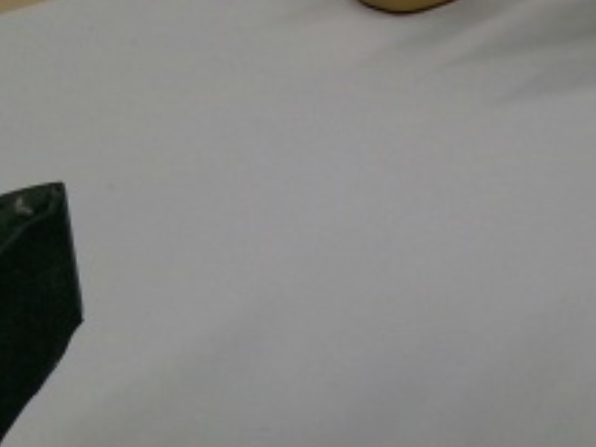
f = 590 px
Can you measure the spot at (x=88, y=249) to the spot at (x=80, y=28), in mm? Spell it out. Answer: Two hundred twelve millimetres.
Can you measure the spot at (x=23, y=336) to the spot at (x=194, y=88), in mm? Spell it out. Answer: Two hundred forty-three millimetres.
Can you measure the spot at (x=243, y=336) to the spot at (x=194, y=336), in mm? Spell it out. Answer: Fifteen millimetres.
Report the depth value at the spot at (x=194, y=336). [mm] Spell it out. Answer: One hundred eighty-seven millimetres.
So how far away from us is the spot at (x=88, y=249) in this picture, in mm? Spell it out. Answer: Two hundred twenty millimetres.
The spot at (x=80, y=28) nearer to the lens than the spot at (x=194, y=88)? True or false? Answer: False.
How far back is the spot at (x=243, y=336) relative to the spot at (x=23, y=336), as seen by the camera, in mm? Spell it out. Answer: One hundred seven millimetres.
What's the camera's distance to the spot at (x=417, y=151), in mm? Spell it out. Answer: Two hundred fifty-two millimetres.
